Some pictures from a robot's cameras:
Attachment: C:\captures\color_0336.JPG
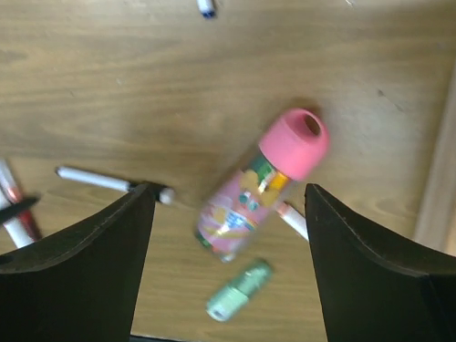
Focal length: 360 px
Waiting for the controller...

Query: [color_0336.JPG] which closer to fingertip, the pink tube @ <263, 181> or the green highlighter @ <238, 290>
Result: The pink tube.
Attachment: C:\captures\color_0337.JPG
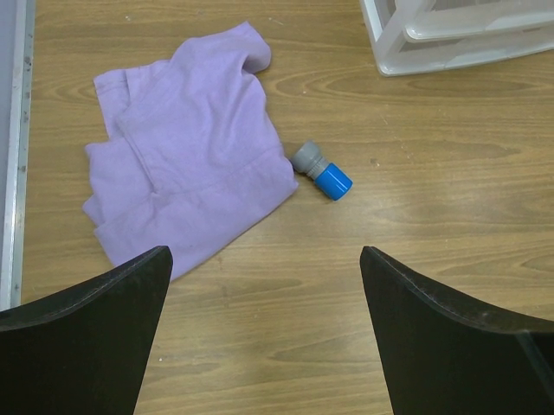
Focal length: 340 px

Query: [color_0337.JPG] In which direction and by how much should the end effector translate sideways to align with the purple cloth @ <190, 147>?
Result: 7.8 centimeters left.
